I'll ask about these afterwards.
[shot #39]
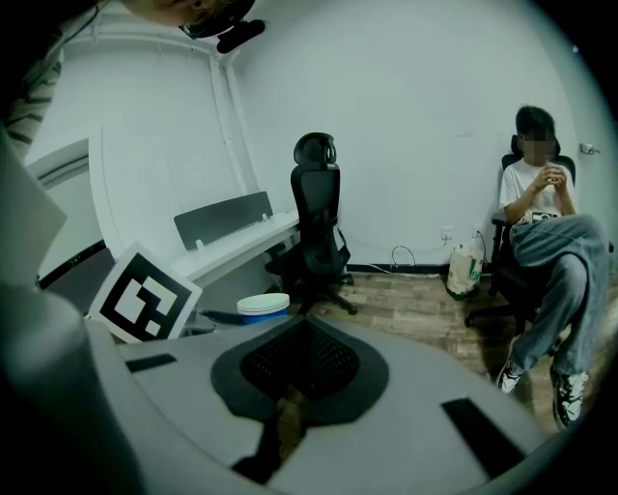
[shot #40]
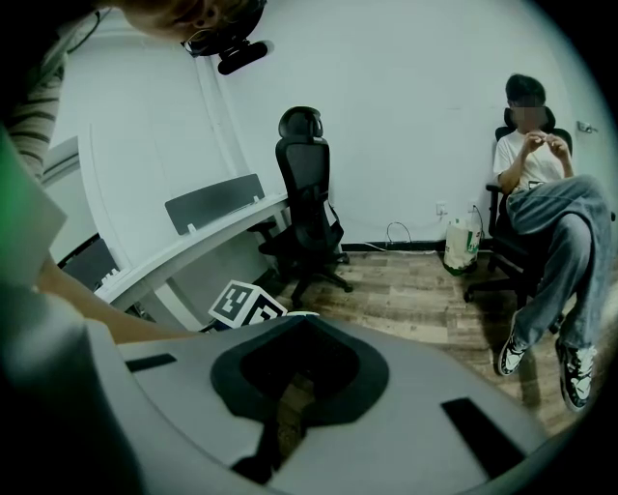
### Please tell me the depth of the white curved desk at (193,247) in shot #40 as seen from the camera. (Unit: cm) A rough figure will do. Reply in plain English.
The white curved desk at (193,247) in shot #40 sits about 41 centimeters away.

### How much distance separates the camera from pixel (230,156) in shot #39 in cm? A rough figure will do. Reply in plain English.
Roughly 108 centimeters.

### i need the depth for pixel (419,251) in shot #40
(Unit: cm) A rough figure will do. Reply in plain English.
About 108 centimeters.

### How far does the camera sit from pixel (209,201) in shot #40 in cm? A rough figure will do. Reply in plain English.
91 centimeters or so.

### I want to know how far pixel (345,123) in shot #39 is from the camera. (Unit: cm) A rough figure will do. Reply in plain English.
It's roughly 90 centimeters from the lens.

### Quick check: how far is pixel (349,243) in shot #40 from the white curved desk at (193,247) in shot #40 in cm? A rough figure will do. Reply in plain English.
Approximately 128 centimeters.

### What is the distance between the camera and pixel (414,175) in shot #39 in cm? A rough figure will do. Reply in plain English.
Somewhere near 84 centimeters.

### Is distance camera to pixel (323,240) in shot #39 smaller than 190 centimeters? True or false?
true

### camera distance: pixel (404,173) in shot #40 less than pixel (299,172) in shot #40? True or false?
false

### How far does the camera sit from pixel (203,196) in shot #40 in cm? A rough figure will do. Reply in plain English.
Looks like 87 centimeters.

